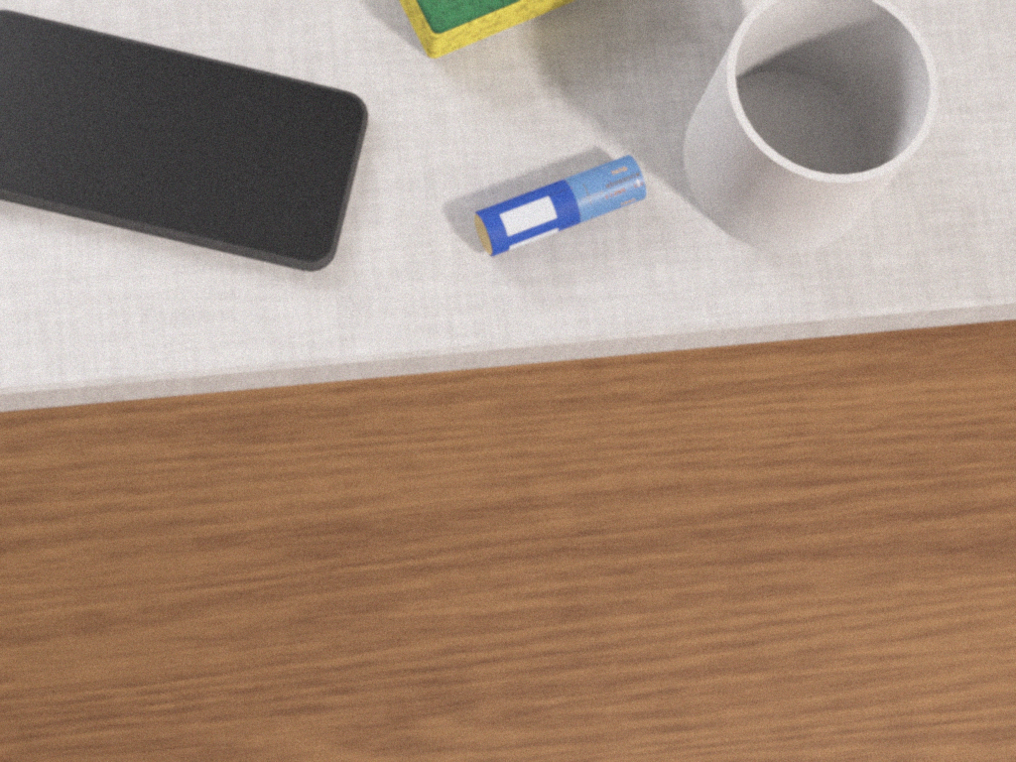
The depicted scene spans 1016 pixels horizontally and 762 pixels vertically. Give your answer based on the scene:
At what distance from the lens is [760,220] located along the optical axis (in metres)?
0.77

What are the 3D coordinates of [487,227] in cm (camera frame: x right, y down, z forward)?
(-0.8, -5.8, 76.6)

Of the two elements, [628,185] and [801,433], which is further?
[801,433]

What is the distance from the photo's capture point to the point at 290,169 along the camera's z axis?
77.4 centimetres

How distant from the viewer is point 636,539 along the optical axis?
1.70m

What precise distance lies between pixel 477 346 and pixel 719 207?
0.11 metres

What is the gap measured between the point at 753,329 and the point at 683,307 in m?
0.03

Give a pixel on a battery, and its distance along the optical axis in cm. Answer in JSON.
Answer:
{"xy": [560, 205], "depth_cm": 77.2}

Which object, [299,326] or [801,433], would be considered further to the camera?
[801,433]

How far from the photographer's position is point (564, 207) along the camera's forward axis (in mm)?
772

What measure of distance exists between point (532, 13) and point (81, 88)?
0.18 meters

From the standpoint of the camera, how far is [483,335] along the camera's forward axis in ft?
2.54

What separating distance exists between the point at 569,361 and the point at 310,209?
0.97m

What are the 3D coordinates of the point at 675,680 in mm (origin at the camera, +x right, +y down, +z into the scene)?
(137, 246, 1672)

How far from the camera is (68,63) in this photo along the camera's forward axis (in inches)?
30.50

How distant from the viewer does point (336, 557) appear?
1.67 metres

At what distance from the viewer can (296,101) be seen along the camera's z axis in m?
0.78
